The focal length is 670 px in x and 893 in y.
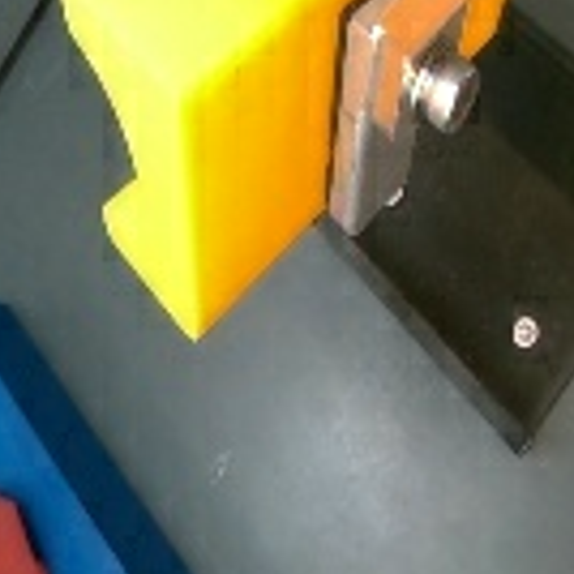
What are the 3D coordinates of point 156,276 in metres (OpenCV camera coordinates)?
(-0.026, -0.002, 0.131)

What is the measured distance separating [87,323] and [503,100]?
0.232 metres

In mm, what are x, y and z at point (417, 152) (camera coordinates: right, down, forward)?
(61, -47, 316)

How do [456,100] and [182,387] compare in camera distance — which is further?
[182,387]

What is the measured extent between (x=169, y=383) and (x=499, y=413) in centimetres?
17.8

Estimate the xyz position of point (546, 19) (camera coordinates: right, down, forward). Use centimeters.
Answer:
(11.9, -9.3, 31.1)

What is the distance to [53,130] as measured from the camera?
15.52 inches

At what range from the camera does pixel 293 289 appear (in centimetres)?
33.5

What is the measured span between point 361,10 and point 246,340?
23.8 cm

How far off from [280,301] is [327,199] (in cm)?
19.3

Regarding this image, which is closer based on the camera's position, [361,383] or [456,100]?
[456,100]

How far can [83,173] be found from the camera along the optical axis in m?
0.384

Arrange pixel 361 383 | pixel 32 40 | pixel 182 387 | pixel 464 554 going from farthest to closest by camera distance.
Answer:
pixel 32 40 > pixel 182 387 > pixel 361 383 > pixel 464 554

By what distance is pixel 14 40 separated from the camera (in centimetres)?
40.0

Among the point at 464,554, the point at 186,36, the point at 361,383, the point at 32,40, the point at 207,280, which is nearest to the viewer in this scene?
the point at 186,36

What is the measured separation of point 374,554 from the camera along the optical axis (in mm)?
307

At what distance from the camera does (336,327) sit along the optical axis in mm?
325

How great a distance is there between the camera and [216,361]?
1.126 ft

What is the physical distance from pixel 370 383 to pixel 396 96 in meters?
0.215

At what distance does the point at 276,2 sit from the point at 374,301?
0.224m

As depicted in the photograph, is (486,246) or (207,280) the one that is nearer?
(207,280)

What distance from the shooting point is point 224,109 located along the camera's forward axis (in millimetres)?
102

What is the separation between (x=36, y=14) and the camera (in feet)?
1.337
